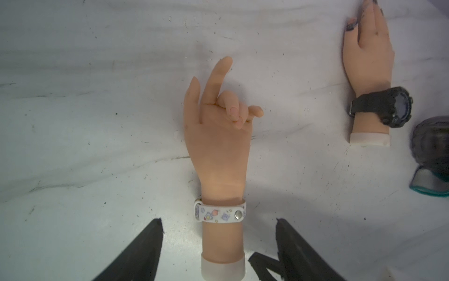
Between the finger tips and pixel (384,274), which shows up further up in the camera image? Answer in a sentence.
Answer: The finger tips are further up in the camera image.
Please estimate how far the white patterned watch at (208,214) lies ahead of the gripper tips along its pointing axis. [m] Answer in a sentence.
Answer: The gripper's remaining advance to be level with the white patterned watch at (208,214) is 0.052 meters.
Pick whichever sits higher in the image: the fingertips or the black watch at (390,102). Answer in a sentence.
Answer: The black watch at (390,102) is higher in the image.
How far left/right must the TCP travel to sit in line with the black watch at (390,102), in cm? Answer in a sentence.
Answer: The left-right offset of the black watch at (390,102) with respect to the end effector is 23.7 centimeters to the right.
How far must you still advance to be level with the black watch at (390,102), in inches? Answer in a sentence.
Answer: The approach-axis offset between the TCP and the black watch at (390,102) is 6.1 inches.
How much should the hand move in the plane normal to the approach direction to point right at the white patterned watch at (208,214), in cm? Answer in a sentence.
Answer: The alignment correction needed for the white patterned watch at (208,214) in the tool frame is 1.3 centimeters to the left and 5.3 centimeters down.
